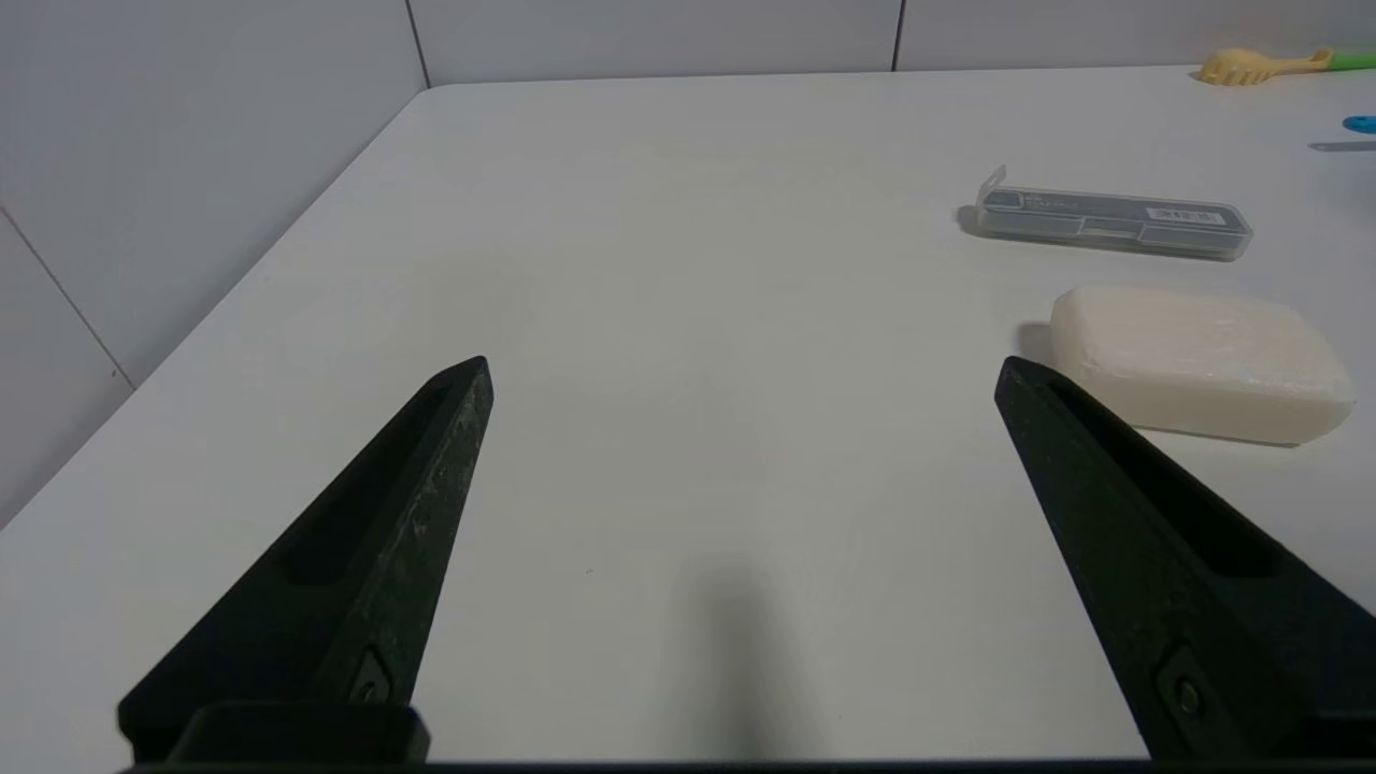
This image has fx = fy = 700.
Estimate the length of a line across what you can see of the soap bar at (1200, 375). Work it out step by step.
Physical size ≈ 6.1 cm
Opposite edges: (1194, 435), (1209, 294)
Size in pixels = √((1209 − 1194)² + (435 − 294)²) = 142 px
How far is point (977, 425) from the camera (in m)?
0.293
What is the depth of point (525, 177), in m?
0.490
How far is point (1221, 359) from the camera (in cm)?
26.6
